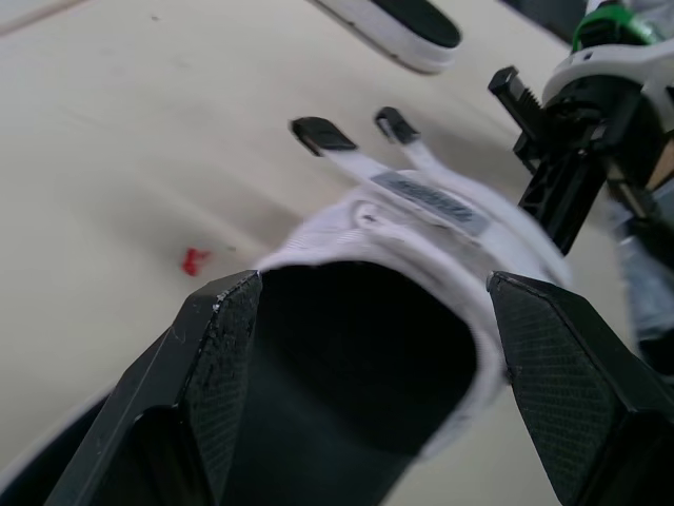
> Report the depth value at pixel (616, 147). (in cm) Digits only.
17.7
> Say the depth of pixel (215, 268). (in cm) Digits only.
18.0
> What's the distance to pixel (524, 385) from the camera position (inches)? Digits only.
3.3
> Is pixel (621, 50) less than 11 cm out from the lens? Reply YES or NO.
NO
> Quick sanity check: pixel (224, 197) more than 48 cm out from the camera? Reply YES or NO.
NO
